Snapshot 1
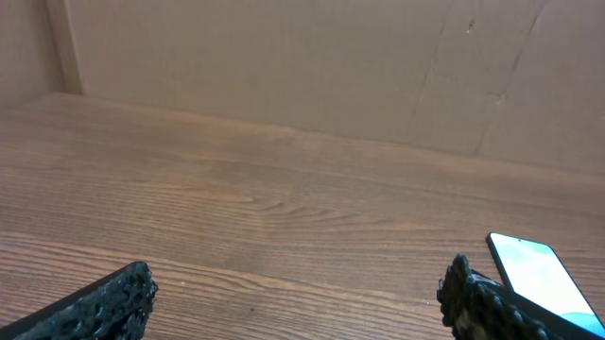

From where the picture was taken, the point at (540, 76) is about 53.8 cm away.
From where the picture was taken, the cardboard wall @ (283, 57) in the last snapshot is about 56.8 cm away.
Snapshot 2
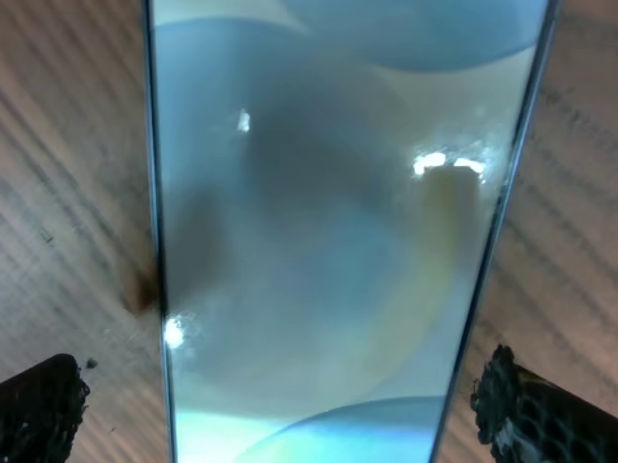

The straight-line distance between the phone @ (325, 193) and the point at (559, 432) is 6.0 cm.
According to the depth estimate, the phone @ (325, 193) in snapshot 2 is 8.9 cm from the camera.
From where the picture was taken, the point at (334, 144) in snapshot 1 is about 58.2 cm away.
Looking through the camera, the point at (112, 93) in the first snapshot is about 63.9 cm away.
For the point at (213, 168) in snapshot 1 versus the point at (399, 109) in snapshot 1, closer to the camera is the point at (213, 168) in snapshot 1.
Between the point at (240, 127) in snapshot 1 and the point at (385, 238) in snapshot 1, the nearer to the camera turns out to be the point at (385, 238) in snapshot 1.
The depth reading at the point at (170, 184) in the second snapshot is 8.8 cm.
